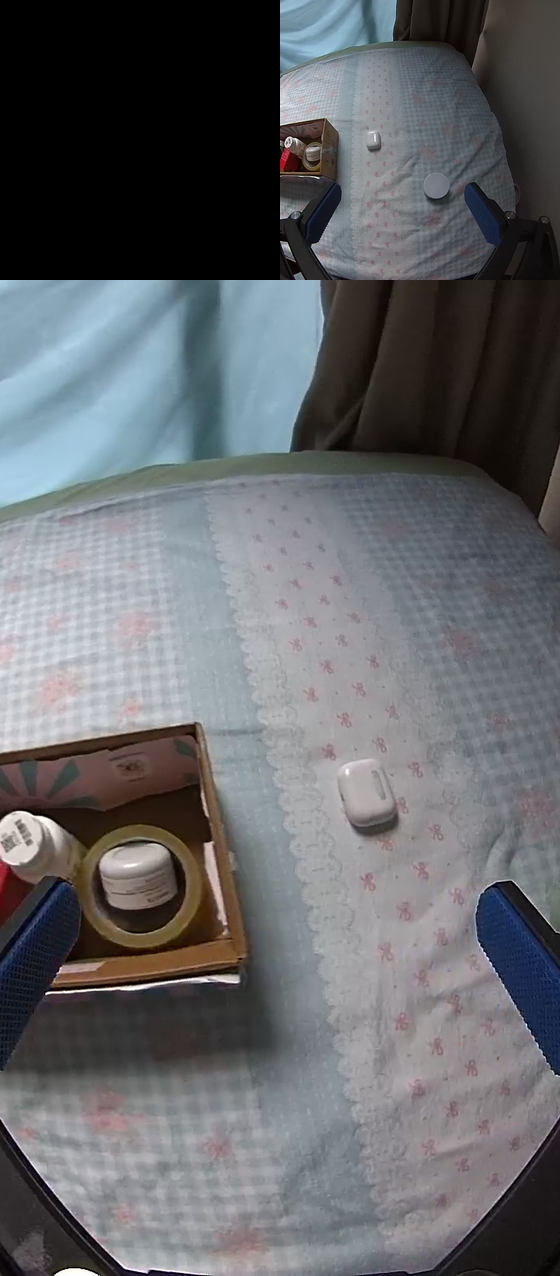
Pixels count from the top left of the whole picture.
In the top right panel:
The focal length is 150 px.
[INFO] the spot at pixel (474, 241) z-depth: 330 mm
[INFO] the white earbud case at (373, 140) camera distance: 427 mm
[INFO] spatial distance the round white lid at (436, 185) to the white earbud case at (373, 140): 226 mm
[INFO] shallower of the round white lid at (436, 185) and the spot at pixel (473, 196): the spot at pixel (473, 196)
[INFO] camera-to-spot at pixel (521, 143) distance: 534 mm
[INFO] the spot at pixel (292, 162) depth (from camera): 345 mm
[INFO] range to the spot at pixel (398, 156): 430 mm
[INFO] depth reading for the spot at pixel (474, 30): 592 mm
